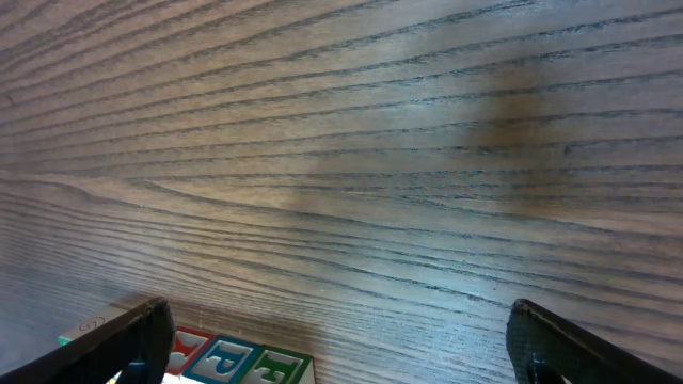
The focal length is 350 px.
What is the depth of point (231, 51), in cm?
13.6
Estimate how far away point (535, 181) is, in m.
0.112
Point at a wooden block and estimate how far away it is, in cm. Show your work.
Pixel: (283, 367)
Endpoints: (252, 364), (313, 364)
Apparent size = 313 - 252 = 61 px
True size ≈ 3.0 cm
Distance from the camera = focal length · true size / apparent size = 350 · 3.0 / 61 = 17.2 cm
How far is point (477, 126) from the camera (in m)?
0.113
